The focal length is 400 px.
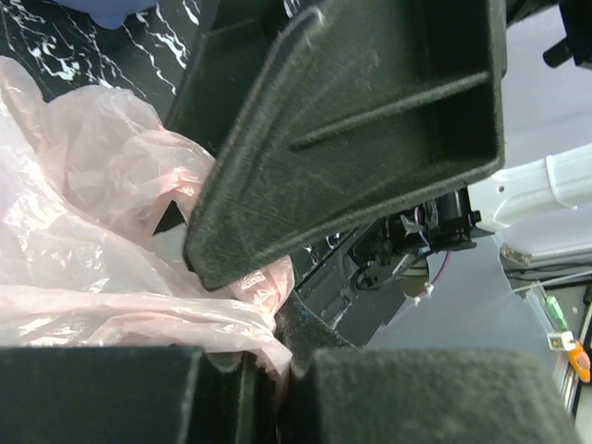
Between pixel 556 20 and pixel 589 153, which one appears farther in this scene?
pixel 556 20

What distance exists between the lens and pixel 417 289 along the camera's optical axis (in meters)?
0.613

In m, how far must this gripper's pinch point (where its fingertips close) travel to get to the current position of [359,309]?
0.405

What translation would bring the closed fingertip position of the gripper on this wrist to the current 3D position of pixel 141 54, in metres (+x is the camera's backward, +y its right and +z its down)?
(-0.280, -0.158, -0.203)

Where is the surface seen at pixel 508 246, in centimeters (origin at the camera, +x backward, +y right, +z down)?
(-82.1, 42.5, 4.9)

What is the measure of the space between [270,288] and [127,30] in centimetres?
42.4

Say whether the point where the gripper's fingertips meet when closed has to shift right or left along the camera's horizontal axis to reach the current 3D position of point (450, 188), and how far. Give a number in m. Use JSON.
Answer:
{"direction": "right", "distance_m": 0.050}

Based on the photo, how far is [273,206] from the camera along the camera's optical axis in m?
0.089

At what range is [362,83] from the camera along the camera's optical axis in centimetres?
9.4

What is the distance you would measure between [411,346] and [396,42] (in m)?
0.544

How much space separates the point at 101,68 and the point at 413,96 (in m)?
0.397

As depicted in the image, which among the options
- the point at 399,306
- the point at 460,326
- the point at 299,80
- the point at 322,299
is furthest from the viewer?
the point at 460,326

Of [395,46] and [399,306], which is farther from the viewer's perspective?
[399,306]

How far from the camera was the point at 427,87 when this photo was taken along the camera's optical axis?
98 mm

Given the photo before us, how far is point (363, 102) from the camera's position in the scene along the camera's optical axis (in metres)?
0.096

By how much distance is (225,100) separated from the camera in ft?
0.435

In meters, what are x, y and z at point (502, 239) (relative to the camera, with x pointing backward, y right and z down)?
(-0.823, 0.415, 0.035)

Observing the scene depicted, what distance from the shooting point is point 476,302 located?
0.708m

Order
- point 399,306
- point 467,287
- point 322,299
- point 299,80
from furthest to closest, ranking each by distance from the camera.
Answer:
point 467,287
point 399,306
point 322,299
point 299,80

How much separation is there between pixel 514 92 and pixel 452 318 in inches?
15.15

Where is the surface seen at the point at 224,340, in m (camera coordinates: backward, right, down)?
(-0.080, -0.015, 0.024)

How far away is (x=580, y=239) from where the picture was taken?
73.9cm

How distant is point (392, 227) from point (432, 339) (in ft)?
0.599

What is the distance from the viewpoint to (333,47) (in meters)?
0.088

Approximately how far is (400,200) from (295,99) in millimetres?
37

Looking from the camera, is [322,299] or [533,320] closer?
[322,299]

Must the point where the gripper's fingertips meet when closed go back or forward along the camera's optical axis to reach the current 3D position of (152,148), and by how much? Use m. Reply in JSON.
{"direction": "back", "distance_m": 0.026}
